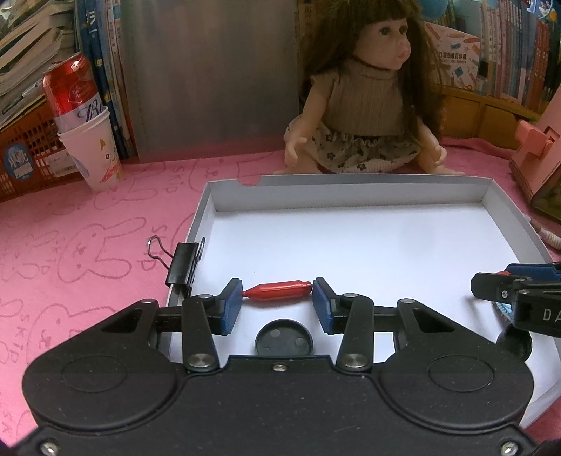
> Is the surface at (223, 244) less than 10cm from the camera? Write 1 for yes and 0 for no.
0
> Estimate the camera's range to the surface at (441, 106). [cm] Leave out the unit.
27.2
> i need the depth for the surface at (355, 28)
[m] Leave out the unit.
0.187
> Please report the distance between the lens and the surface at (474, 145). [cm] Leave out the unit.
33.4
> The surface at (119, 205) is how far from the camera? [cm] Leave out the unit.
26.1
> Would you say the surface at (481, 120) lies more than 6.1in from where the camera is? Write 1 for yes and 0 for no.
1
